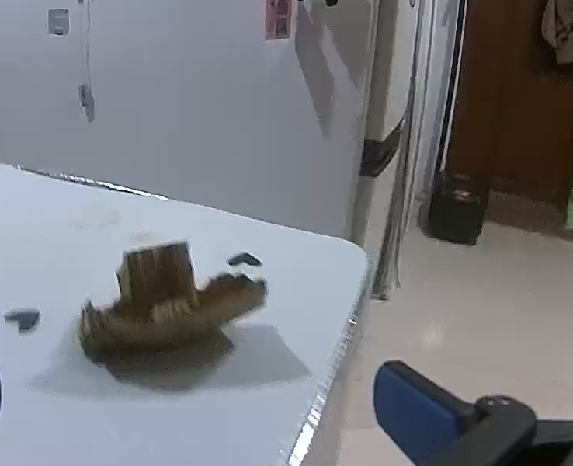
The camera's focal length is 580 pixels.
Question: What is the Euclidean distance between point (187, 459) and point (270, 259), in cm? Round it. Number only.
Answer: 24

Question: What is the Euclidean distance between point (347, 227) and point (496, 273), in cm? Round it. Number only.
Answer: 133

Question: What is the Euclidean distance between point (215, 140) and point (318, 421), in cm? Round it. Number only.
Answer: 85

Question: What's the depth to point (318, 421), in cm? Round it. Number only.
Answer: 33

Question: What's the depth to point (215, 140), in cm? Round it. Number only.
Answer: 111

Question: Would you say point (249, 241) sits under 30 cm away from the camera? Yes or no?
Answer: no

